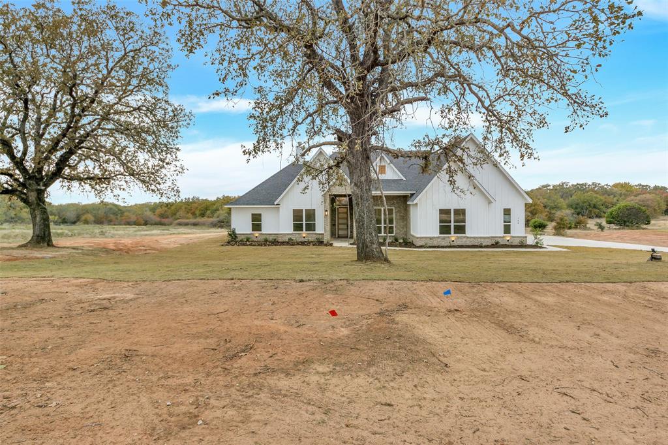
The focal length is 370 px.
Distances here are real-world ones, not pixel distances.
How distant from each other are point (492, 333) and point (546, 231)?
3529cm

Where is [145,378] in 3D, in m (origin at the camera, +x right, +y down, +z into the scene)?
(-2.03, 1.68, 3.97)

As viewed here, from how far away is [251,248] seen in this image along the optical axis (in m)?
20.7

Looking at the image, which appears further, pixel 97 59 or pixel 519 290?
pixel 97 59

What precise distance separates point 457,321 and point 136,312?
550cm

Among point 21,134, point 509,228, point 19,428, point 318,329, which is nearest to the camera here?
point 19,428

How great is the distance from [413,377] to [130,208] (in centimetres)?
6202

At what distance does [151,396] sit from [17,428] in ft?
3.30

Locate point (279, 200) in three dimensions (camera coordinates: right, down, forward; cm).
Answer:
(-343, -138, 2323)

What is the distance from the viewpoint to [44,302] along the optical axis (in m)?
7.05

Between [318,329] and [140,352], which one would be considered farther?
[318,329]

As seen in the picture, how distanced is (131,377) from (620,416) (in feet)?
16.3

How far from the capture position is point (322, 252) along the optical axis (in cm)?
1747

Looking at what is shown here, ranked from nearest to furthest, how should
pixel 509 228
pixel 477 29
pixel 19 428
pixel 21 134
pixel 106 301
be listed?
pixel 19 428
pixel 106 301
pixel 477 29
pixel 21 134
pixel 509 228

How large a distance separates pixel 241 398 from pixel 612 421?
351 centimetres

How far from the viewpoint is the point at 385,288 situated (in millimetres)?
8078

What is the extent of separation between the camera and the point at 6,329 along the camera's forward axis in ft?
18.0

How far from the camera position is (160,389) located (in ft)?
12.3

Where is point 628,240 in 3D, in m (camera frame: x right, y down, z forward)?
(19.96, 1.22, 24.97)

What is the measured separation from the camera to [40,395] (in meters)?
3.63

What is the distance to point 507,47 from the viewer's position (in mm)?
10141

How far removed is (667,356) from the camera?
4887mm

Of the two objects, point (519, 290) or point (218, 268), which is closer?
point (519, 290)
